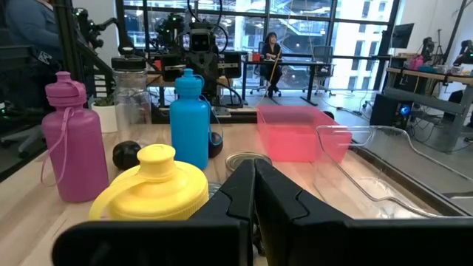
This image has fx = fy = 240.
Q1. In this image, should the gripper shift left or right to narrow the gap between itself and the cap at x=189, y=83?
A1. left

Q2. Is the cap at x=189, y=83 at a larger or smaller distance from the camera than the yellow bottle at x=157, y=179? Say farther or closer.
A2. farther

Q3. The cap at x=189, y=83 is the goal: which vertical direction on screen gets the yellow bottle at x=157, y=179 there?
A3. up

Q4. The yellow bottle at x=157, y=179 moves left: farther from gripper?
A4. yes

